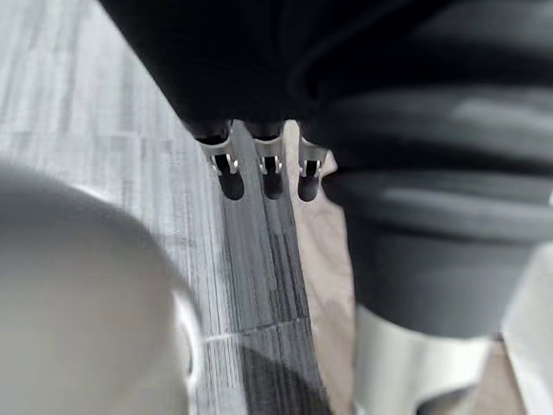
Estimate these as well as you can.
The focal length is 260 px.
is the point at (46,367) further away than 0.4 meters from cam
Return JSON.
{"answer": false}
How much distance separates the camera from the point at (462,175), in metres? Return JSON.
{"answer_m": 0.056}
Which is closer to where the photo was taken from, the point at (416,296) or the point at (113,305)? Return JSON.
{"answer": "point at (416,296)"}
